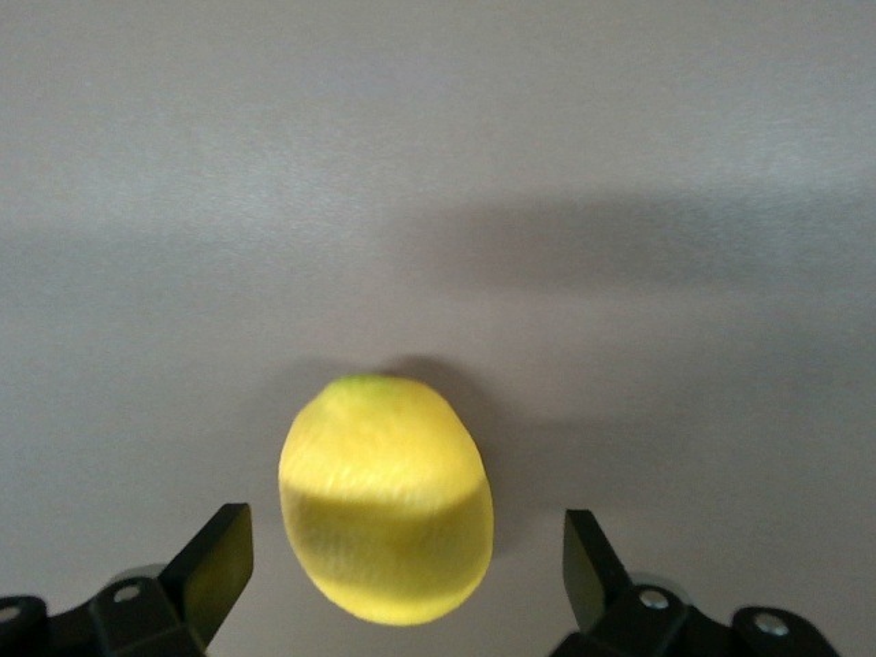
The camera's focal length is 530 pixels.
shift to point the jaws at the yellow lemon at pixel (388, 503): Left: 0.4cm, up: 1.9cm.
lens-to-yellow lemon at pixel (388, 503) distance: 14.2cm.
